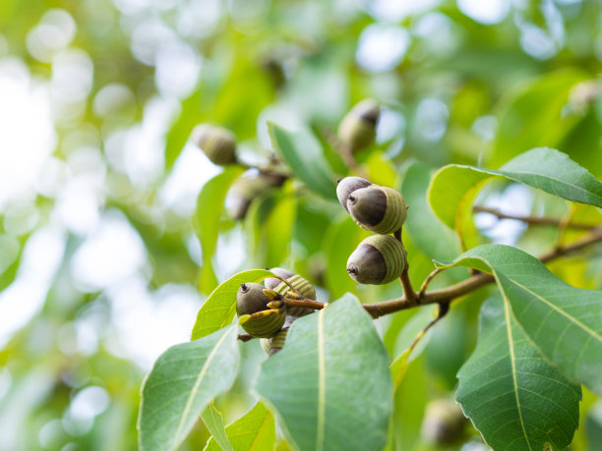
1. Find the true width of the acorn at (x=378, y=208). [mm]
Approximately 15 mm.
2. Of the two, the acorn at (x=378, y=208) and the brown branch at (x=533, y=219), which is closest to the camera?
The acorn.
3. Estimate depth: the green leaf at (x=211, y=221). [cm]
Approximately 33.5 cm.
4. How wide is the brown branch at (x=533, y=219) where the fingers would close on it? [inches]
Approximately 0.1 in.
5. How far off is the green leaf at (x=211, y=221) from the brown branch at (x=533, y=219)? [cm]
Approximately 12.1 cm.
